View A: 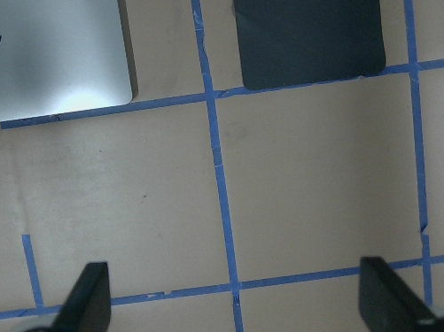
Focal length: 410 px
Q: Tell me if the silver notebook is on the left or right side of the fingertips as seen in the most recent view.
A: left
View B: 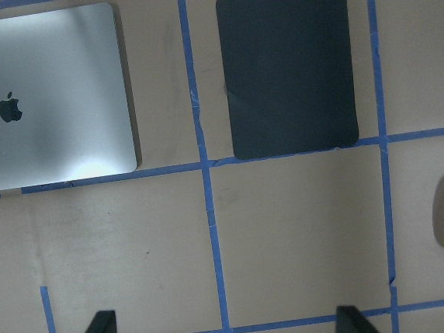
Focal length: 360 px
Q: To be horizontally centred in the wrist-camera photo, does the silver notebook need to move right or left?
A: right
